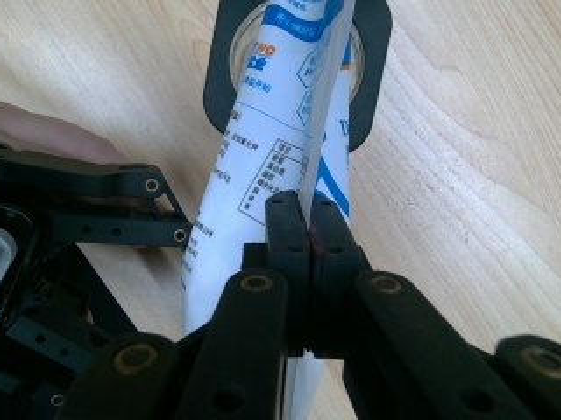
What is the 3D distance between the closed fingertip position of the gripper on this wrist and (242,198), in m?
0.027

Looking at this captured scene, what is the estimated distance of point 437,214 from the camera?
0.825ft

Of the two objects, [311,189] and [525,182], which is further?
[525,182]

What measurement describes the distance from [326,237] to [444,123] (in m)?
0.196

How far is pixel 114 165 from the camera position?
14.0cm

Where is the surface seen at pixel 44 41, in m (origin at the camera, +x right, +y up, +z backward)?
(-0.149, 0.107, -0.233)

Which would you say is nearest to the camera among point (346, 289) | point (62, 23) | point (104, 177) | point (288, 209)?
point (346, 289)

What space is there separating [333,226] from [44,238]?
0.103m

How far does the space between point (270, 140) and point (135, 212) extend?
0.198 ft

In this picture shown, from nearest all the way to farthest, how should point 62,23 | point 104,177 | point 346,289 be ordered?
point 346,289 < point 104,177 < point 62,23

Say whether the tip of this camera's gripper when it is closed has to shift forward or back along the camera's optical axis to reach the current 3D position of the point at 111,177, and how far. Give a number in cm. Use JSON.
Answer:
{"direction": "forward", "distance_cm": 1.9}

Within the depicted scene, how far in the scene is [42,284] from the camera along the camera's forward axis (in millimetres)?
145

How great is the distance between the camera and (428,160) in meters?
0.248

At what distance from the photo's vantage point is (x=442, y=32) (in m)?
0.242

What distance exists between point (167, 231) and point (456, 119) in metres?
0.199

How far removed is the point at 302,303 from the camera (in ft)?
0.269

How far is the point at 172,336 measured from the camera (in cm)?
25.1

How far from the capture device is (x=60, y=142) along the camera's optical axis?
6.40 inches

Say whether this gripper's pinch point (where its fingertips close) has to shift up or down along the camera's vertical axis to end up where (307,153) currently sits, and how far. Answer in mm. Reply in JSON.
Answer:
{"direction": "up", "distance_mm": 24}

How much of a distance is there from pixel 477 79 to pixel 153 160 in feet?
0.698

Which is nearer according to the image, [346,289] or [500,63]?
[346,289]

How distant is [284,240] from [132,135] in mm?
191

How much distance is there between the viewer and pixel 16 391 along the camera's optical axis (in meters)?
0.138

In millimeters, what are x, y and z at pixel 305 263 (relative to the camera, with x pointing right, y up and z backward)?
(5, -11, -80)

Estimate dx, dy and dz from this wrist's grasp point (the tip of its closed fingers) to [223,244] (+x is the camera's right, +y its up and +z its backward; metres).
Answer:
(-0.024, -0.005, -0.018)

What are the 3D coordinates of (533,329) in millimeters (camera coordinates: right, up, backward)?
(170, -81, -261)

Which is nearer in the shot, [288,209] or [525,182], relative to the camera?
[288,209]
